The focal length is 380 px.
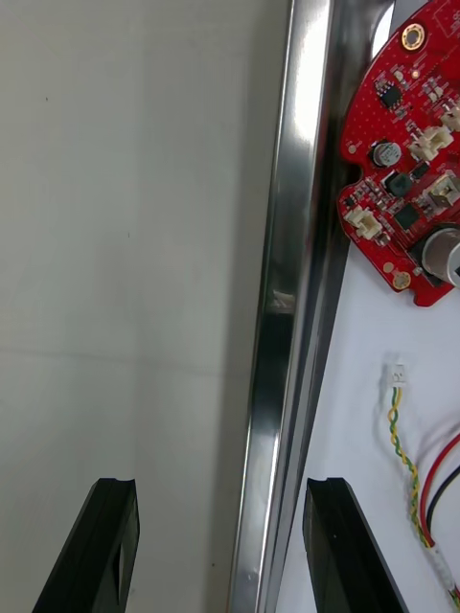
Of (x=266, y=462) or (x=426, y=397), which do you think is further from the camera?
(x=426, y=397)

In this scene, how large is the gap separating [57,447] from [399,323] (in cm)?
14.6

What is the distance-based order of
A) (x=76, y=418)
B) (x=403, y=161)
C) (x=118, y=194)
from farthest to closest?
(x=76, y=418) > (x=118, y=194) > (x=403, y=161)

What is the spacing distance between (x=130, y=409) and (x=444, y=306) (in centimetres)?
12.4

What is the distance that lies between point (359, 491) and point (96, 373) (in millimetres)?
117

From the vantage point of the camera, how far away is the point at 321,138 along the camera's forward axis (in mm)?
95

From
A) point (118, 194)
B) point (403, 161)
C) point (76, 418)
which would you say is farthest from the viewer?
point (76, 418)

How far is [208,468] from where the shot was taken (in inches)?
6.20

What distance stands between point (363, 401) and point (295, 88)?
109mm

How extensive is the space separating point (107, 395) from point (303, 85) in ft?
0.415

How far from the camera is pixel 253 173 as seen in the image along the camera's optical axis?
12.7 cm

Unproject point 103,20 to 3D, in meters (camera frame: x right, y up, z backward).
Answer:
(-0.038, 0.091, -0.119)

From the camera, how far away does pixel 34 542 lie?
175 millimetres

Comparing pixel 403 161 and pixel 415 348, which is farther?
pixel 415 348

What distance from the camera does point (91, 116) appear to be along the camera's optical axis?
0.127 metres

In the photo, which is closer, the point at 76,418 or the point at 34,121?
the point at 34,121

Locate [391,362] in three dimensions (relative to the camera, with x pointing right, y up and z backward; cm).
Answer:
(6.2, -2.1, -13.7)

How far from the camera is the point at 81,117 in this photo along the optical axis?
127mm

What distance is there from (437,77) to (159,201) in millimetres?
90

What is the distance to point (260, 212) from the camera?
12.9 cm

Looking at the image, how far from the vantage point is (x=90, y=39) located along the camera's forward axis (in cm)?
12.1

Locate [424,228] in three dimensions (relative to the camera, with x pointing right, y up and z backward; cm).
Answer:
(6.4, 2.4, -11.8)

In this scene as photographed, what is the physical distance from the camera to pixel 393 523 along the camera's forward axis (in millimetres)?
155
